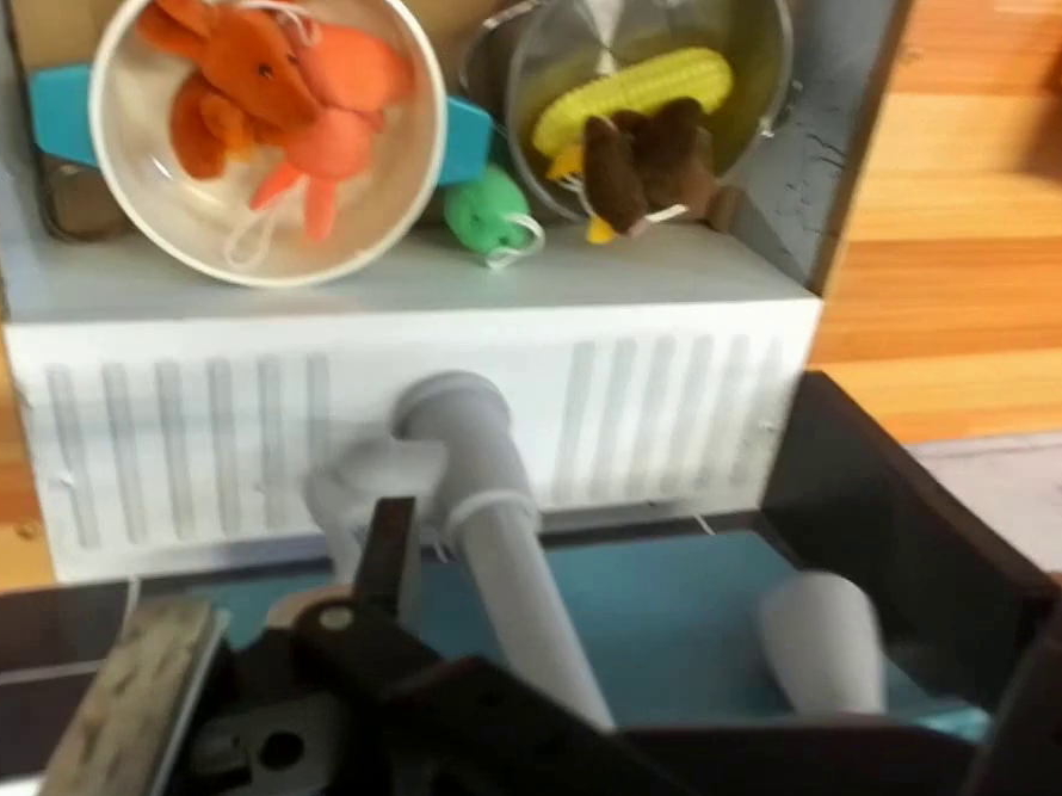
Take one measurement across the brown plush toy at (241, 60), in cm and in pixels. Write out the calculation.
Real size ≈ 4.7 cm
Edge pixels: (177, 92), (287, 39)
Size in the image = √((287 - 177)² + (92 - 39)²) = 122 px
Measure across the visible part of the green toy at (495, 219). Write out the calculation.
Real size ≈ 3.2 cm
Edge pixels: (461, 242), (525, 200)
Size in the image = √((525 - 461)² + (242 - 200)²) = 77 px
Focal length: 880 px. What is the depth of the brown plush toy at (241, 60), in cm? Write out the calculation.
Distance from the camera = focal length · real size / size in the image = 880 · 4.7 / 122 = 33.9 cm
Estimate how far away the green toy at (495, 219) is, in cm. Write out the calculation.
Distance from the camera = focal length · real size / size in the image = 880 · 3.2 / 77 = 36.6 cm
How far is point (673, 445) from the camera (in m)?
0.41
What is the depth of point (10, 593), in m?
0.35
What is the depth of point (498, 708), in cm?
9.0
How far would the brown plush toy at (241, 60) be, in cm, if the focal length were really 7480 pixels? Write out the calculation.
Distance from the camera = focal length · real size / size in the image = 7480 · 4.7 / 122 = 288.2 cm
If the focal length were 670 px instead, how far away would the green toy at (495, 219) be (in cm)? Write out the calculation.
Distance from the camera = focal length · real size / size in the image = 670 · 3.2 / 77 = 27.8 cm
